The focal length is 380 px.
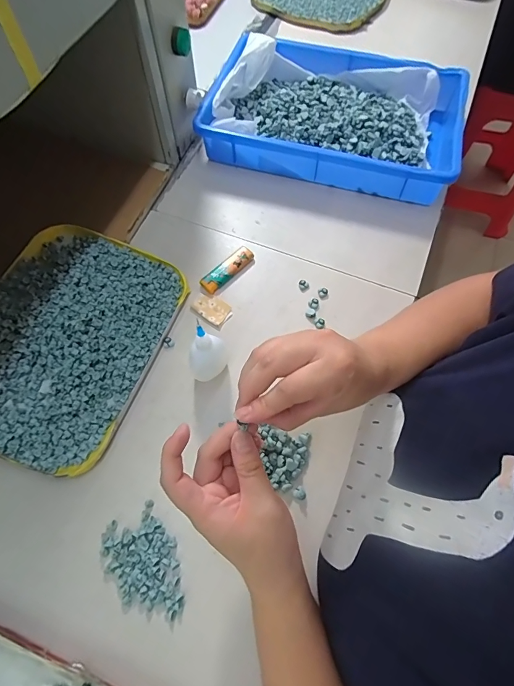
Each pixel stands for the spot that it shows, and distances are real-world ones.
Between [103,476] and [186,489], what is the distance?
0.528 ft

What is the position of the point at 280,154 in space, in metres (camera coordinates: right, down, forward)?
(0.032, -0.263, 0.525)

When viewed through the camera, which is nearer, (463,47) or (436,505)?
(436,505)

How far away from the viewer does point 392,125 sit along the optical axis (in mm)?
568

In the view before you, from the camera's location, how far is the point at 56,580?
34.0 cm

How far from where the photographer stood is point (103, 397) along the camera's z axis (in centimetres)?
40.7

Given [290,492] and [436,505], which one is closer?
[436,505]

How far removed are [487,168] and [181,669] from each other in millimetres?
2105

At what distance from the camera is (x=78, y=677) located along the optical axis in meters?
0.311

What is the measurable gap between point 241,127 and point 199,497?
0.512 metres

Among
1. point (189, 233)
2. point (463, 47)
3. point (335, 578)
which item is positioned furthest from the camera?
point (463, 47)

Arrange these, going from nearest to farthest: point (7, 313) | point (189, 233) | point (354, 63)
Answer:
point (7, 313), point (189, 233), point (354, 63)

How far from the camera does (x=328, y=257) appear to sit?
0.498m

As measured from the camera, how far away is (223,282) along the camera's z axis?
479 mm

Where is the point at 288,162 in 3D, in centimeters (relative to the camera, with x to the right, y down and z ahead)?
(4.4, -25.7, 53.4)

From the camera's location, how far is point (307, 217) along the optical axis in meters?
0.532

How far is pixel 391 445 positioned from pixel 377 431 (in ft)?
0.075

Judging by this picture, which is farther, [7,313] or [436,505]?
[7,313]

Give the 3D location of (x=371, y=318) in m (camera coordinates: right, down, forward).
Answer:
(0.143, -0.030, 0.468)

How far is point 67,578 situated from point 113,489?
3.20 inches

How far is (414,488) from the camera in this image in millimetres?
266

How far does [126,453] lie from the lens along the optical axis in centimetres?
39.0

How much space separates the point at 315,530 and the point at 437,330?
0.207m
